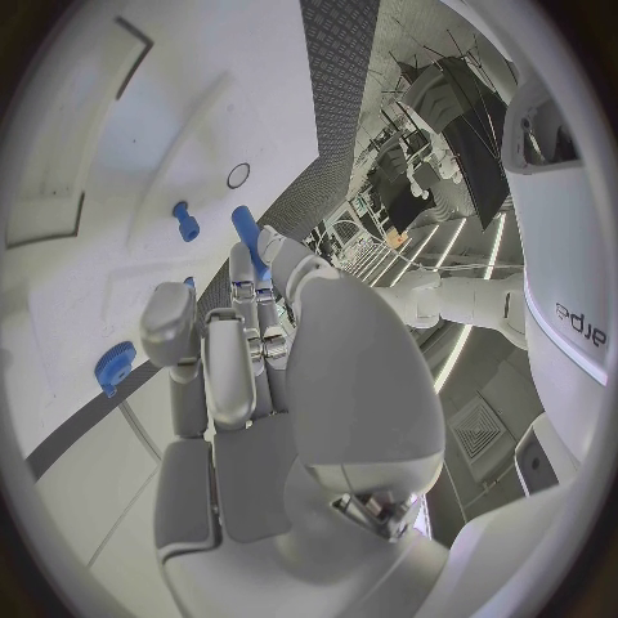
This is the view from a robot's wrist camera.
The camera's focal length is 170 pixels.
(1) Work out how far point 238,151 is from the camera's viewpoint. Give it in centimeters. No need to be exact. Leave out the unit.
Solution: 10
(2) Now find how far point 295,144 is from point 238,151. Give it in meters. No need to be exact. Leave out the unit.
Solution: 0.07
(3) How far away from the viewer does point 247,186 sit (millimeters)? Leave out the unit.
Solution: 141
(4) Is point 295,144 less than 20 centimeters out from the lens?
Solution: yes
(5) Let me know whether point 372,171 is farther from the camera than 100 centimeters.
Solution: yes
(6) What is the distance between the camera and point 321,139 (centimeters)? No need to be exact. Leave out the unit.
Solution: 17
